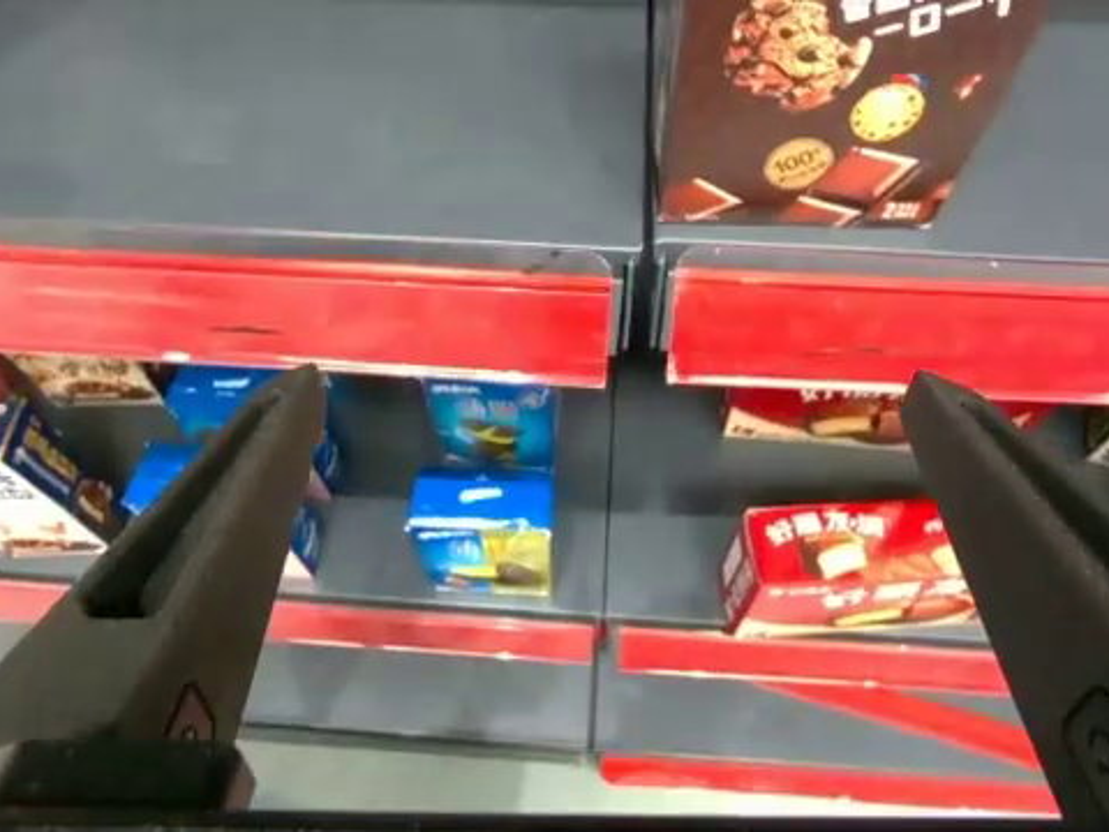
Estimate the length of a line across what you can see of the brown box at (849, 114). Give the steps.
Physical span ≈ 8.9 cm
Edge pixels: (661, 114), (994, 114)
Span in the image = 994 - 661 = 333 px
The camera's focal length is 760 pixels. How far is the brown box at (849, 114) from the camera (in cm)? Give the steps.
Depth = focal length × physical span / span in the image = 760 × 8.9 / 333 = 20.3 cm
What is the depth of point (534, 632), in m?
0.586
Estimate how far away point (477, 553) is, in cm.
52.2
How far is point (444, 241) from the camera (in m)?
0.247
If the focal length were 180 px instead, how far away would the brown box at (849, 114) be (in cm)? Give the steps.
Depth = focal length × physical span / span in the image = 180 × 8.9 / 333 = 4.8 cm
